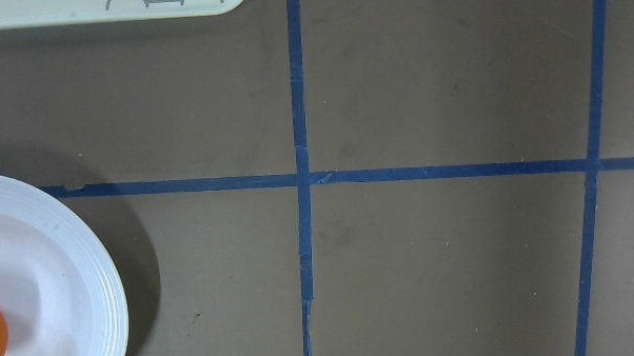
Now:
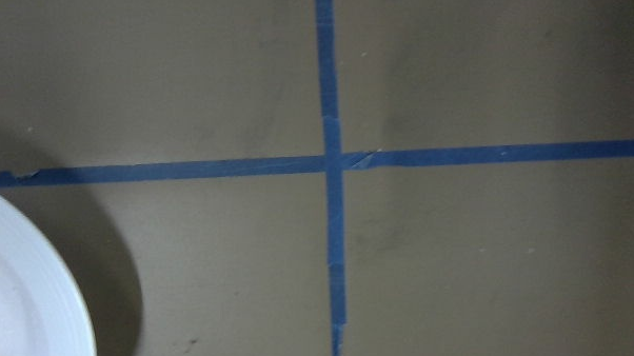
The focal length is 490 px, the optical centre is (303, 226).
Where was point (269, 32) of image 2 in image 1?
[256, 86]
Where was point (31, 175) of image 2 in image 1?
[79, 189]
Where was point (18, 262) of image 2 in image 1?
[72, 252]
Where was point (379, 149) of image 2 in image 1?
[336, 169]
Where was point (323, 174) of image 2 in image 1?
[296, 187]
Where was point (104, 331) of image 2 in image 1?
[131, 307]
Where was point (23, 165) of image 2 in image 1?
[73, 182]
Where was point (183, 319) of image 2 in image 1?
[191, 297]
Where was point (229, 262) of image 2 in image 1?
[226, 253]
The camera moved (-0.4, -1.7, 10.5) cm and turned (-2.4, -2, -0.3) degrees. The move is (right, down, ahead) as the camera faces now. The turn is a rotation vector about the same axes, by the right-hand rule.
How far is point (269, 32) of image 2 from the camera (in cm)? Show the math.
Match in image 1: (256, 86)
Lens distortion: small
Without the rotation = (256, 86) rotated by (2.4, 2, 0.3) degrees = (274, 64)
Disparity in y = 64 - 32 = 32 px
Pixels from centre = 64 - 226 = -162 px
Depth = (focal length * move down - pixels from centre * move ahead) / disparity = (490 * (-1.7) - (-162) * 10.5) / 32 = (-833 - (-1701)) / 32 = 868 / 32 = 27.1 cm
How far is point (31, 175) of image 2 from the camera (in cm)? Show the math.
Match in image 1: (79, 189)
Lens distortion: small
Without the rotation = (79, 189) rotated by (2.4, 2, 0.3) degrees = (99, 168)
Disparity in x = 99 - 31 = 68 px
Pixels from centre = 99 - 303 = -204 px
Depth = (focal length * move right - pixels from centre * move ahead) / disparity = (490 * (-0.4) - (-204) * 10.5) / 68 = (-196 - (-2142)) / 68 = 1946 / 68 = 28.6 cm
